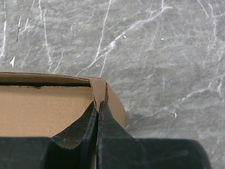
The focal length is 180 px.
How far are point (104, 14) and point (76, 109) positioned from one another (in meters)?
0.31

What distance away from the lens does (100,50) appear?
38.5 cm

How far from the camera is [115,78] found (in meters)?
0.36

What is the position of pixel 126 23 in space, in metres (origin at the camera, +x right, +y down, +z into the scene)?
(0.031, -0.132, 0.394)

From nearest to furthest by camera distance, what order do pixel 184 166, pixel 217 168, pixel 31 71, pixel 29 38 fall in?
pixel 184 166 → pixel 217 168 → pixel 31 71 → pixel 29 38

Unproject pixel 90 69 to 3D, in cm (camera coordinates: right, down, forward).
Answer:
(-4.6, -3.2, 37.4)

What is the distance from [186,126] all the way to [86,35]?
0.893 ft

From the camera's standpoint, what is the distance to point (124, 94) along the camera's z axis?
34.8 cm

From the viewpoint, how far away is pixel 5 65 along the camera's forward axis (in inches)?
16.10

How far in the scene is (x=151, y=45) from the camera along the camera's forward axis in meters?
0.37

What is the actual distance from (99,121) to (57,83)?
0.09 meters

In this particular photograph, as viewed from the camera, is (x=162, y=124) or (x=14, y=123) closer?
(x=14, y=123)

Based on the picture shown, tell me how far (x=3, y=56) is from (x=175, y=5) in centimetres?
40.6

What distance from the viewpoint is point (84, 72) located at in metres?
0.37

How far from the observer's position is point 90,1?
427 millimetres

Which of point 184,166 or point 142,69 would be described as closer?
point 184,166

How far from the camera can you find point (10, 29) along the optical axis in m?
0.44
